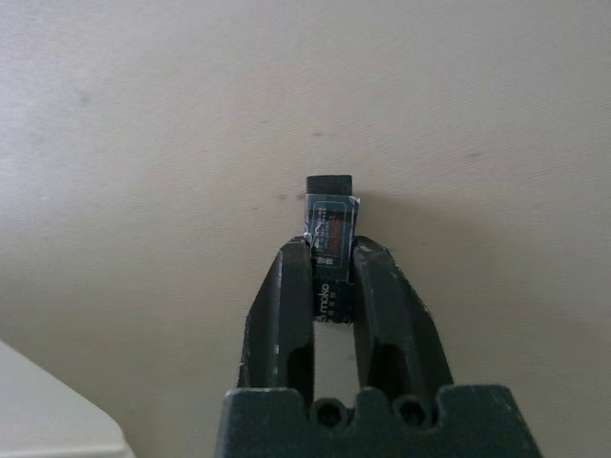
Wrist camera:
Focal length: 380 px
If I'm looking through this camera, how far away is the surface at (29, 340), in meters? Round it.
0.15 m

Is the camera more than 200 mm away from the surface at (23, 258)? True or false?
false

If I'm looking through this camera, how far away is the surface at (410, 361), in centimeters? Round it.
7 cm

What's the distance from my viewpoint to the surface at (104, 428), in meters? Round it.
0.13 m

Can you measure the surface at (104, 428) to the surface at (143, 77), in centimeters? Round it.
14 cm

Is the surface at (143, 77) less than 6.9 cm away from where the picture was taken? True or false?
false

